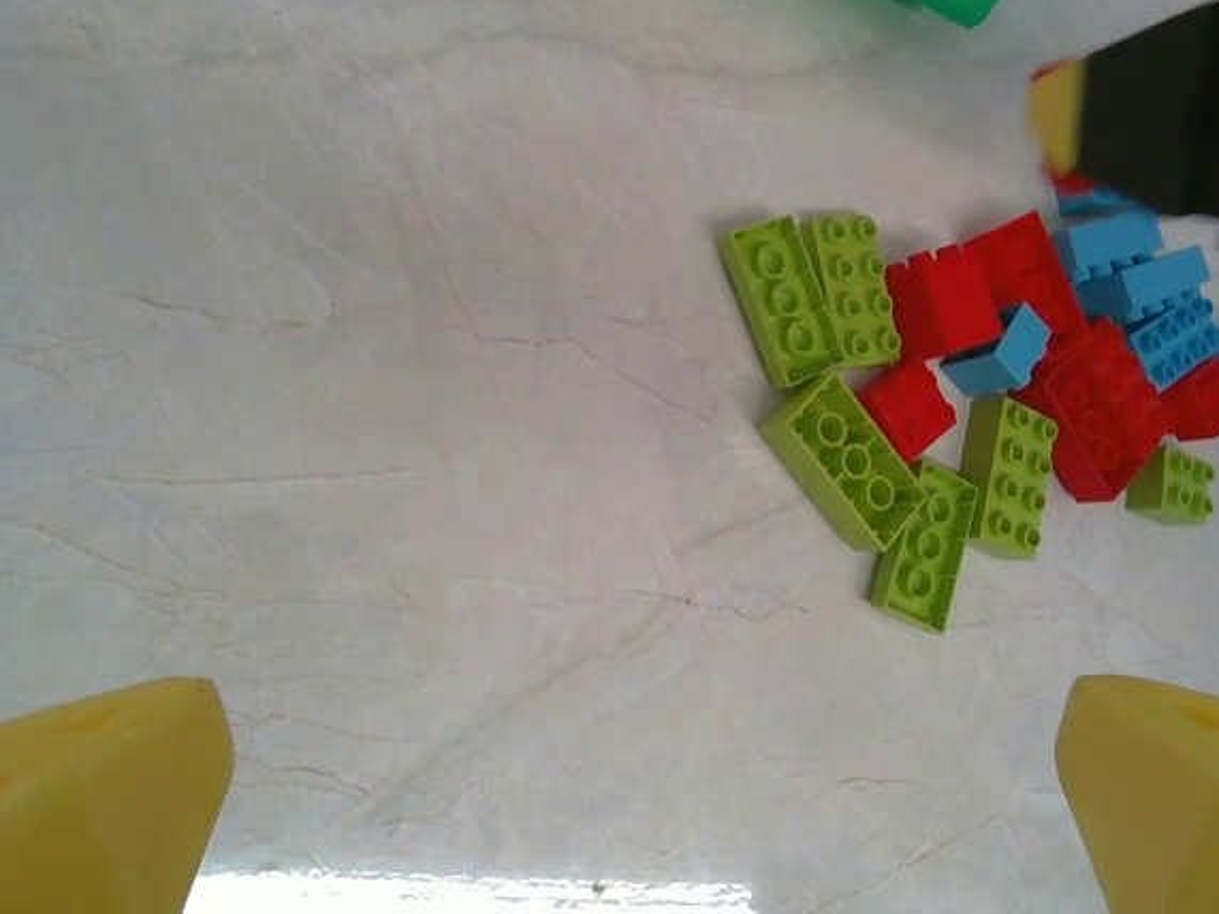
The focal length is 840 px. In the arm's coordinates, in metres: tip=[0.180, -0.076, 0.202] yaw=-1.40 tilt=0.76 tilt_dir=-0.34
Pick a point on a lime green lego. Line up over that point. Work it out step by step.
Lime green lego: at (822, 434)
Where the gripper would land: (384, 622)
Offset right in the picture ≈ 0.159 m
Offset up in the picture ≈ 0.067 m
Picture right, in the arm's axes = (cos(yaw), sin(yaw)) = (cos(-1.40), sin(-1.40)) = (0.170, -0.985)
Picture up, in the arm's axes = (-sin(yaw), cos(yaw)) = (0.985, 0.170)
Move = offset right · picture right + offset up · picture up = 0.159 · (0.170, -0.985) + 0.067 · (0.985, 0.170) = (0.093, -0.145) m
Goal = tip + move = (0.180, -0.076) + (0.093, -0.145) = (0.273, -0.221) m
Length of the move = √(0.093² + (-0.145)²) = 0.172 m
Lined up to begin with (within 0.02 m)? 0.172 ≥ 0.02, so no
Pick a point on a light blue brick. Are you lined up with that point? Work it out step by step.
Light blue brick: at (1177, 338)
Where the gripper would land: (384, 622)
Offset right in the picture ≈ 0.361 m
Offset up in the picture ≈ 0.123 m
Picture right, in the arm's axes = (cos(yaw), sin(yaw)) = (cos(-1.40), sin(-1.40)) = (0.170, -0.985)
Picture up, in the arm's axes = (-sin(yaw), cos(yaw)) = (0.985, 0.170)
Move = offset right · picture right + offset up · picture up = 0.361 · (0.170, -0.985) + 0.123 · (0.985, 0.170) = (0.183, -0.335) m
Goal = tip + move = (0.180, -0.076) + (0.183, -0.335) = (0.363, -0.411) m
Length of the move = √(0.183² + (-0.335)²) = 0.382 m
Lined up (within 0.02 m)? 0.382 ≥ 0.02, so no
